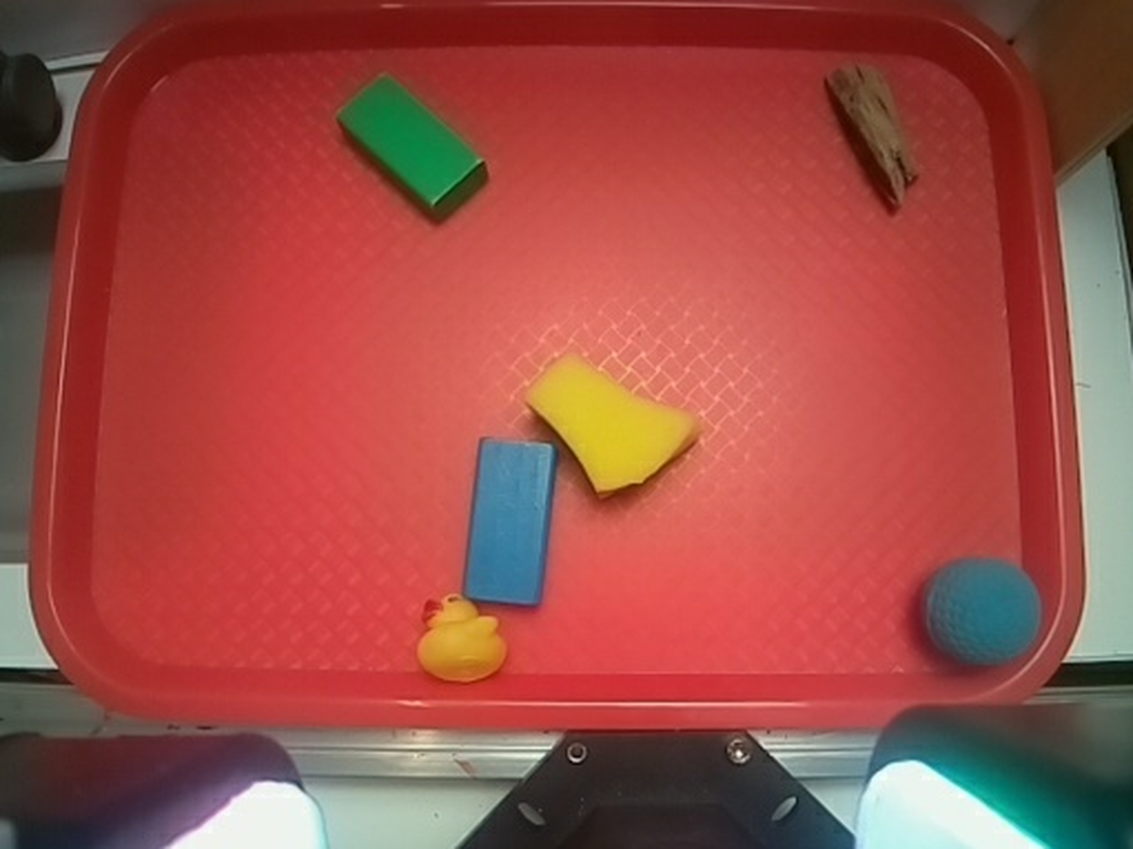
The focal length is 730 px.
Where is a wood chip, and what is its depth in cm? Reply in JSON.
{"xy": [874, 134], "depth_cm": 30.3}
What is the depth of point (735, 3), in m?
0.31
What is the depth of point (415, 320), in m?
0.31
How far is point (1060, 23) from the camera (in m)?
0.29
